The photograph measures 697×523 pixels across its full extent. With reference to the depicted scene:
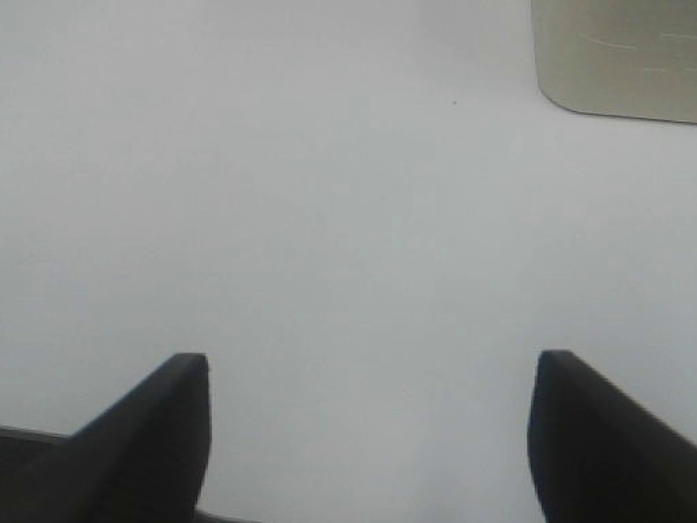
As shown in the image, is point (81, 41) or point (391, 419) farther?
point (81, 41)

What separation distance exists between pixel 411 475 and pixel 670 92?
286 mm

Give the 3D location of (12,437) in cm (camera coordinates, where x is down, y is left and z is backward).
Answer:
(8.4, 16.1, -33.8)

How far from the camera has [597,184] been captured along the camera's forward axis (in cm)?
42.1

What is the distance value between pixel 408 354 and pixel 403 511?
3.06 inches

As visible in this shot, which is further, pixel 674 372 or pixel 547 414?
pixel 674 372

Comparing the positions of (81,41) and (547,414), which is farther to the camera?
(81,41)

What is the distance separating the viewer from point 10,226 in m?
0.40

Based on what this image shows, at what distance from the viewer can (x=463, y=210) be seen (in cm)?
41.0

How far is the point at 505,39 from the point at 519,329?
9.45 inches

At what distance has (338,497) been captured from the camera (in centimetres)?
32.3

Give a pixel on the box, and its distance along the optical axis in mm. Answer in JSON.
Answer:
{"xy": [667, 18], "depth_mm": 370}

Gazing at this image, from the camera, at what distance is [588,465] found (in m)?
0.10

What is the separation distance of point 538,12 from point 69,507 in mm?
476

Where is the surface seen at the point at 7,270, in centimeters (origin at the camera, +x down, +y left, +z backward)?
(0.5, 19.0, -38.8)

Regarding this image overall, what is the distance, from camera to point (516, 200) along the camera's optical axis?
0.41m

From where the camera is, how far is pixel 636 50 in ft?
1.29

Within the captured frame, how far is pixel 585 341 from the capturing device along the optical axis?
36.4cm
